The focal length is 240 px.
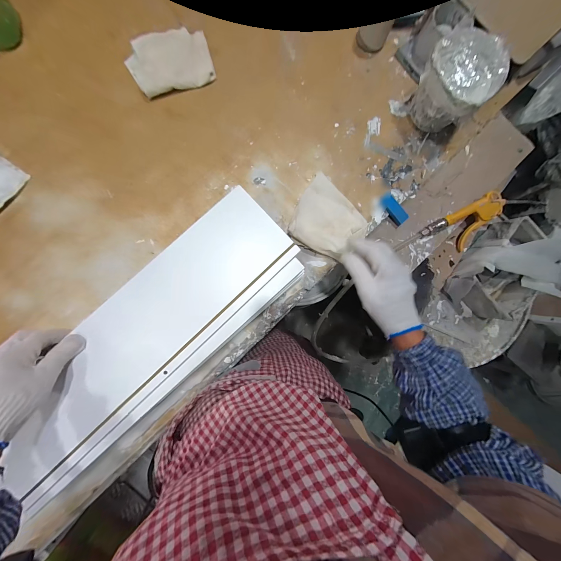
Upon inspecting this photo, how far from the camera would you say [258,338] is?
0.484 metres

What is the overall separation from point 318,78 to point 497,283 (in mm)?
598

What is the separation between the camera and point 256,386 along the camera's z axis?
0.287 meters

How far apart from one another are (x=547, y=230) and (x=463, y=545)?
1610 millimetres

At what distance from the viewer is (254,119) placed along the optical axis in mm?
492

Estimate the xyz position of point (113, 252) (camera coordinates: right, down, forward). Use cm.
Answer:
(-31.7, -5.3, 45.7)

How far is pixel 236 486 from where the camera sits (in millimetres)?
191

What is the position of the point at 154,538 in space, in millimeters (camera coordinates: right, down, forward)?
(-86, 176, 165)

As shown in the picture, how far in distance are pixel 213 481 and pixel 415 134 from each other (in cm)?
68.2

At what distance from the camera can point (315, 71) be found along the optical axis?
0.509 meters

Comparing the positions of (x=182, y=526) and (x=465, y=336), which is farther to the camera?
(x=465, y=336)

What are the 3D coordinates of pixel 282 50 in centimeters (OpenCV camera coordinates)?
(0.4, -48.0, 50.3)

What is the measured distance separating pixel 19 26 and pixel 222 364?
0.734 meters

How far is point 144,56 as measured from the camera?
1.533 ft

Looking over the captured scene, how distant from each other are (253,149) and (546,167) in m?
0.908

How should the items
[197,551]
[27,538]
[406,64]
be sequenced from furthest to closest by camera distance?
[406,64]
[27,538]
[197,551]

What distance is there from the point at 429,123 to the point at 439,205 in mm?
169

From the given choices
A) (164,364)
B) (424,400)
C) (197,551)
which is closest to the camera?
(197,551)

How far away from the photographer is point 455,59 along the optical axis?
1.465 feet

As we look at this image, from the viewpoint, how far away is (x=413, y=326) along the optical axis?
1.073 ft

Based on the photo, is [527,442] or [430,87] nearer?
[430,87]

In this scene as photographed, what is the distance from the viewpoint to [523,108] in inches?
25.81

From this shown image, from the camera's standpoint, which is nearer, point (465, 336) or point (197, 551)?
point (197, 551)
